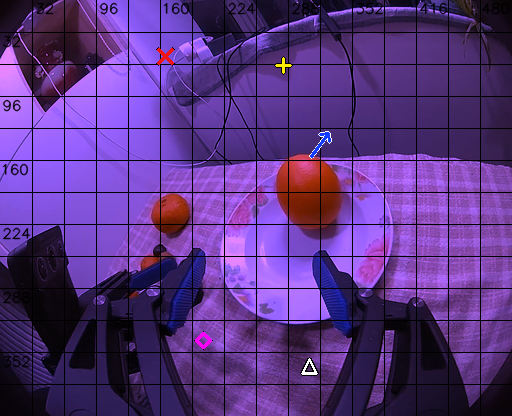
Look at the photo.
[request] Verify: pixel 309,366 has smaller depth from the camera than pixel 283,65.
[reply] yes
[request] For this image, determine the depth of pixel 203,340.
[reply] 7.1 in
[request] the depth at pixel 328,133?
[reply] 16.1 in
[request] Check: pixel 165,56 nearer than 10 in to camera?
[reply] no
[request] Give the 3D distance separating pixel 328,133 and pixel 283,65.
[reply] 7.2 in
